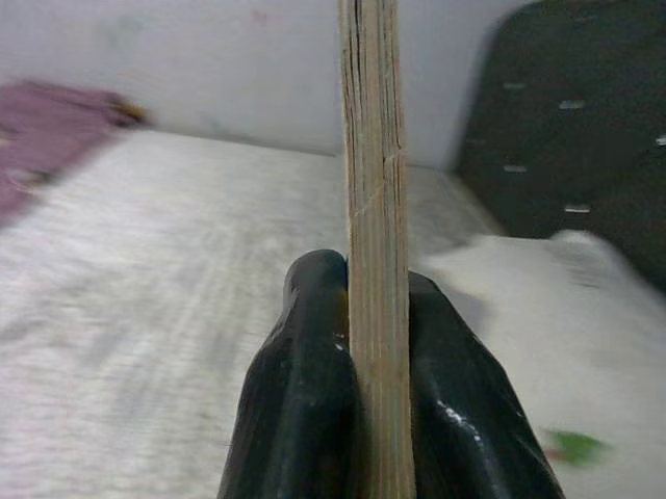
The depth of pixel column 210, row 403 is 53.5 centimetres.
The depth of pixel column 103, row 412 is 50.1 centimetres.
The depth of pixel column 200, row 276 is 76.3 centimetres.
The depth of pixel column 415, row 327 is 6.9 centimetres.
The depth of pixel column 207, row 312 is 68.2 centimetres.
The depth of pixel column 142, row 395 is 52.9 centimetres.
